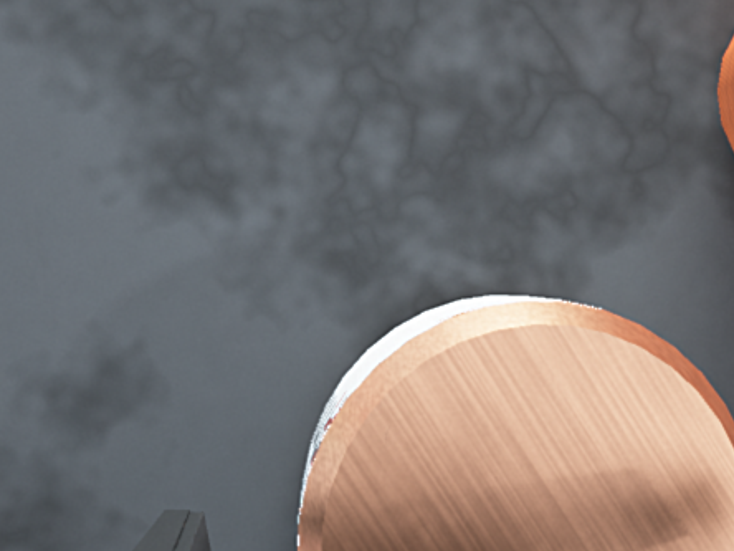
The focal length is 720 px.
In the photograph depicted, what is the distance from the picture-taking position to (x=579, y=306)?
0.127 meters

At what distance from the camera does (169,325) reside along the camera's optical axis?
0.507 ft

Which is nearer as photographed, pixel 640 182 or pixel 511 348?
pixel 511 348

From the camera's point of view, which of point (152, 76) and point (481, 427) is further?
point (152, 76)

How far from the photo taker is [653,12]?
160mm

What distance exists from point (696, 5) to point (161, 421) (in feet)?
0.495

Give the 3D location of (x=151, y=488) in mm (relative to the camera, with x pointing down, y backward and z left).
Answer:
(45, -154, 45)

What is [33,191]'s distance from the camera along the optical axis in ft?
0.503

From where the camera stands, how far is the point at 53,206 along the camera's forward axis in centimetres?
15.4

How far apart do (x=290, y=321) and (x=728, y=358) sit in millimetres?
100

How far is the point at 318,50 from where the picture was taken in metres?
0.156

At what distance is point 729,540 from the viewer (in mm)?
125

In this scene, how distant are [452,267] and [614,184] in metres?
0.042

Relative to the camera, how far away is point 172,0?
0.508ft

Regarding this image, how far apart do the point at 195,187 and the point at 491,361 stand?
7.4 cm

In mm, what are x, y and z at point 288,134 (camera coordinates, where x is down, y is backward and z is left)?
(-30, -156, 17)
